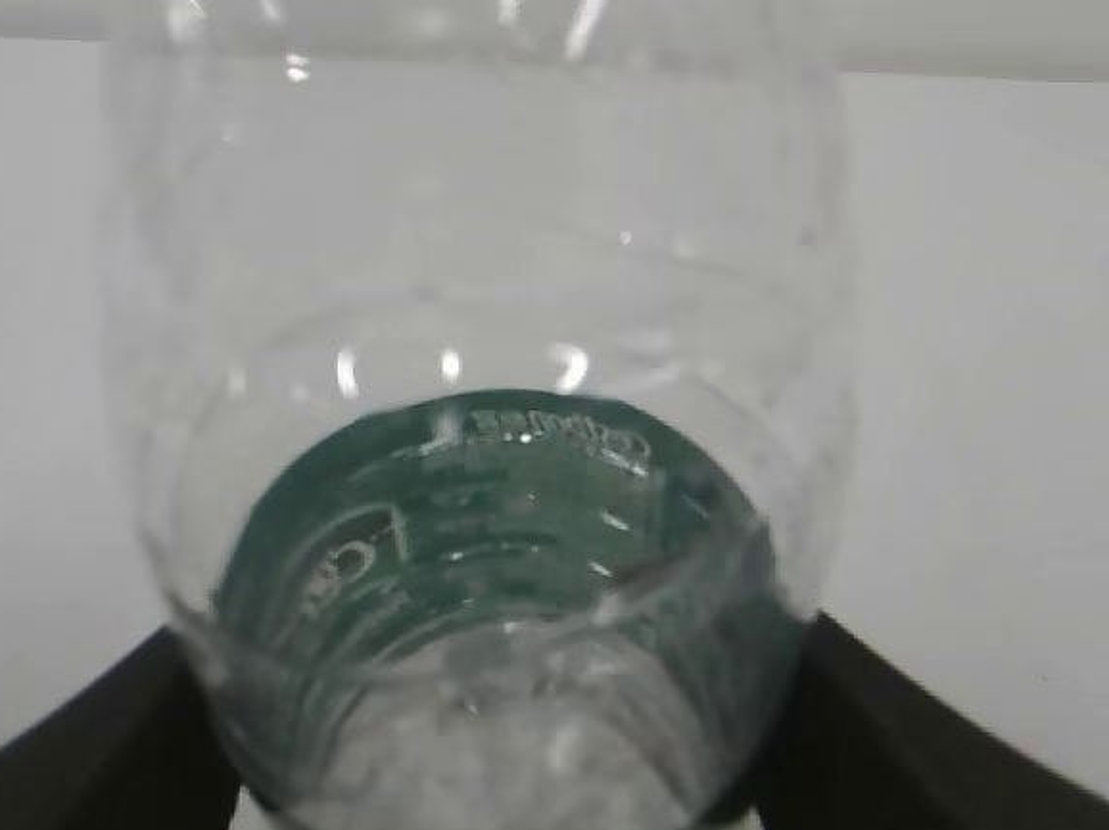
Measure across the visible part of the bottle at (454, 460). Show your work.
Physical size ≈ 16.9 cm
Edge pixels: (125, 460), (847, 460)
Apparent size = 847 - 125 = 722 px
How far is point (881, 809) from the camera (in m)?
0.083
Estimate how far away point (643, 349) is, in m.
0.257
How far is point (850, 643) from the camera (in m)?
0.101
